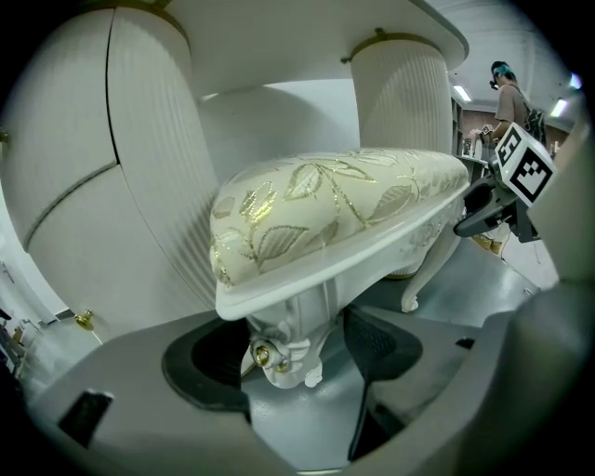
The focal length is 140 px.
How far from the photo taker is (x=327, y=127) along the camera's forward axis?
48.2cm

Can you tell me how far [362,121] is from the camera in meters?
0.31

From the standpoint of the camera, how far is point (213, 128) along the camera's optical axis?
347mm

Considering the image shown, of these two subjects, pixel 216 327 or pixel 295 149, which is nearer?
pixel 216 327

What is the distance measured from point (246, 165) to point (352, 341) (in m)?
0.54

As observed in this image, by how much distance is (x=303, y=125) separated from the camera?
0.45m

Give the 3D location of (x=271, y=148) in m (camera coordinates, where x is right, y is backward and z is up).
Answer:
(-0.096, -0.455, 0.323)

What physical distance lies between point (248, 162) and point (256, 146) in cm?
6.2

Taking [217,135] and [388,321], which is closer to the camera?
[388,321]

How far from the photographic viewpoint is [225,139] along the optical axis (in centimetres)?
38.1

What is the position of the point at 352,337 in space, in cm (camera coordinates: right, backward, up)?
(3.4, -7.3, -6.2)

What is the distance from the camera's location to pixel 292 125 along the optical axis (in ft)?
1.44

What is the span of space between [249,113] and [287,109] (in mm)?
139

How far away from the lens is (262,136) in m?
0.42

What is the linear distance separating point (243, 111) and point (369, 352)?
60.4 centimetres

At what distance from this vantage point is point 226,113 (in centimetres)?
33.8

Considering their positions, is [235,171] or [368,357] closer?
[368,357]
